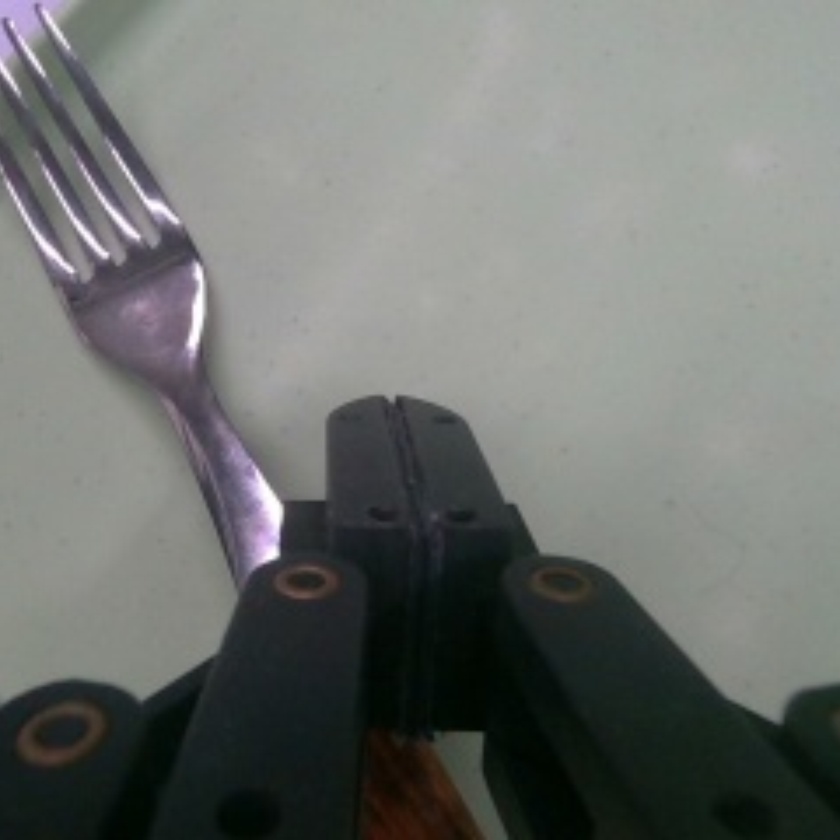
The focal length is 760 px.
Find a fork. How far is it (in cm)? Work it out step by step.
Pixel: (124, 267)
Opposite edges: (75, 327), (201, 259)
Apparent size = sqrt((201 - 75)**2 + (327 - 259)**2) = 143 px
True size ~ 2.4 cm
Depth = focal length * true size / apparent size = 760 * 2.4 / 143 = 12.8 cm
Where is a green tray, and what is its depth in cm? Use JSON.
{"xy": [649, 225], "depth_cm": 12.8}
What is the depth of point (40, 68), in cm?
13.5
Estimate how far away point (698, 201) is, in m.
0.13
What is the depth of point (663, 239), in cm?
12.7
